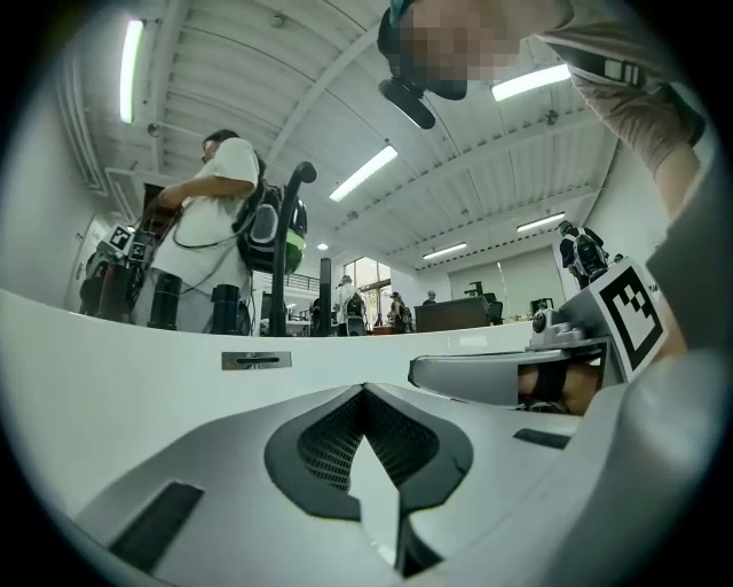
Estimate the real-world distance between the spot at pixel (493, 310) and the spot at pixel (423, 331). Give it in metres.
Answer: 2.45m
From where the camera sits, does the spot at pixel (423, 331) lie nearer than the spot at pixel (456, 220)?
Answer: Yes
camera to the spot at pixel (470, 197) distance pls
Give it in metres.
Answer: 2.61m
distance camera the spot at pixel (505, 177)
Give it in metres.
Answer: 2.04m
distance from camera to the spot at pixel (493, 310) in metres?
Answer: 2.68m
